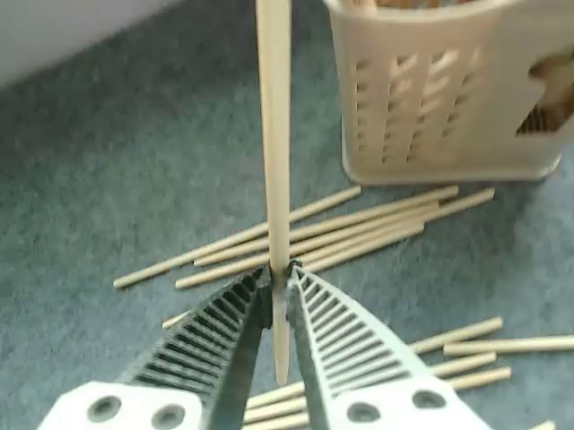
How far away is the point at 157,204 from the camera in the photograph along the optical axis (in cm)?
32.2

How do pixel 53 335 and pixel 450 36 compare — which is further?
pixel 53 335

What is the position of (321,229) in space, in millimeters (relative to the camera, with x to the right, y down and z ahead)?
(24, 11, 287)

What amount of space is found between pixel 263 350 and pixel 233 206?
0.108 meters

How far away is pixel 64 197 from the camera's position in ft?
1.115

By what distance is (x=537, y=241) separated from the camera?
264mm

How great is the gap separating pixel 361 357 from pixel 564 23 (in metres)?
0.140

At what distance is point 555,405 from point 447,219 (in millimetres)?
126

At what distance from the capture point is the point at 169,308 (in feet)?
0.964

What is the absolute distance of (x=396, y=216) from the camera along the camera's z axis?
0.283m

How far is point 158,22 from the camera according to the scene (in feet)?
1.236

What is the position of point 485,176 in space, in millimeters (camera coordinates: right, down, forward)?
(135, -26, 276)

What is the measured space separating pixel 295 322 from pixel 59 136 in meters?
0.334

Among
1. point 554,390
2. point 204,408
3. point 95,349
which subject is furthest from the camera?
point 95,349

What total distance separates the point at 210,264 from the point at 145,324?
0.062 m

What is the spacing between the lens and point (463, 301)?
26.1 centimetres

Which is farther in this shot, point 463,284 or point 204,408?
point 463,284

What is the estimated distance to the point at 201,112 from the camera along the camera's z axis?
1.117 ft

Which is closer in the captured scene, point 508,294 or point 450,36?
point 450,36

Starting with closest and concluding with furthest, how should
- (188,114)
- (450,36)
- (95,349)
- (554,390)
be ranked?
1. (450,36)
2. (554,390)
3. (95,349)
4. (188,114)

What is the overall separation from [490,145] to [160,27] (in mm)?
303

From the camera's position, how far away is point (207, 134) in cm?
33.3

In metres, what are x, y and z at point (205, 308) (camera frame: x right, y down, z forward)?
(-0.021, 0.025, 0.106)
